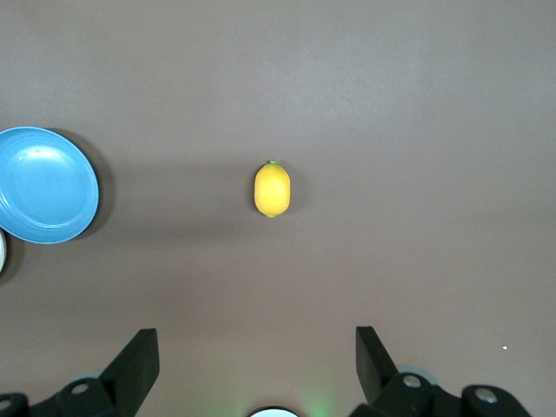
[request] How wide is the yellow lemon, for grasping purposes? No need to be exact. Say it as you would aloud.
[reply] Fifty-five millimetres
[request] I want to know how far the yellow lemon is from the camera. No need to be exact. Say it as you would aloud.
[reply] Five hundred twenty-five millimetres
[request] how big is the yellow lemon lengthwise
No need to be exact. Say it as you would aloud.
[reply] Ninety millimetres
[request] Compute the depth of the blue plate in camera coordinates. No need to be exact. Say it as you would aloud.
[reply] Five hundred sixty-eight millimetres
